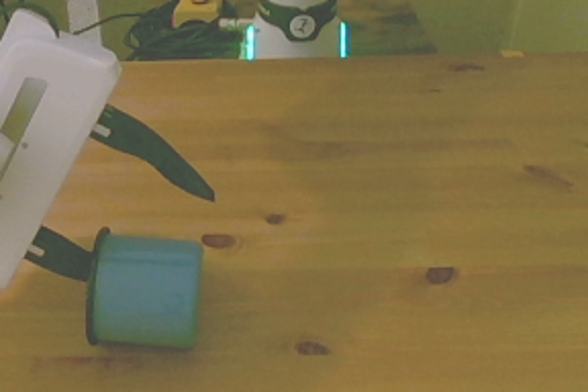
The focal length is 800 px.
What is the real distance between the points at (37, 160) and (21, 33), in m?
0.087
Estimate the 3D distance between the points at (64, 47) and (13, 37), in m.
0.034
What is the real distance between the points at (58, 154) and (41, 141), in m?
0.014
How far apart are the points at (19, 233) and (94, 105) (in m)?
0.115
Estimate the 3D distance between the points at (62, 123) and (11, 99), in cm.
3.7
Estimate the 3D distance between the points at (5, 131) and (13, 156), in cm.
1.8
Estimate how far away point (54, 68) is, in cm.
51.6
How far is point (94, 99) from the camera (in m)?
0.524
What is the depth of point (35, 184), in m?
0.551
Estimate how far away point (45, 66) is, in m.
0.516
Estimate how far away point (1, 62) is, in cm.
51.6
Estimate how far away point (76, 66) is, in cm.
51.5
